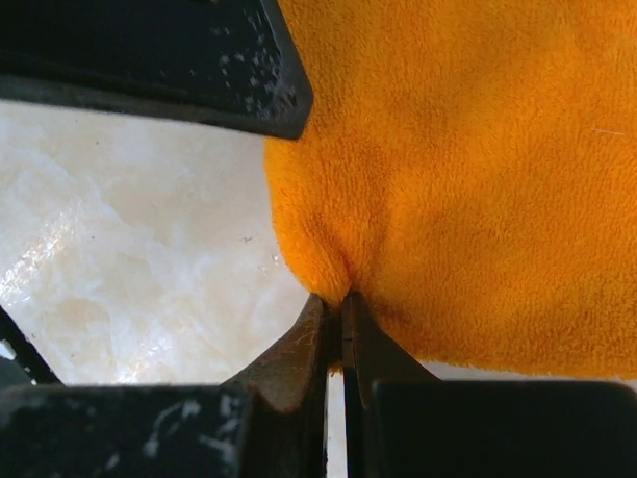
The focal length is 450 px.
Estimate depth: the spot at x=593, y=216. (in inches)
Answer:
Close to 4.8 in.
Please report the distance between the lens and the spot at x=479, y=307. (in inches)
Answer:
5.3 in.
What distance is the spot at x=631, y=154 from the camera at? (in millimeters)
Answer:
It's about 118 mm away.
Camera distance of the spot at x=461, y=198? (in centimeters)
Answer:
13.2 cm or so.
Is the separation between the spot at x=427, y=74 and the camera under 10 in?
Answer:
Yes.
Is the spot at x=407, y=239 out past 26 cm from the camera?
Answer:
No.
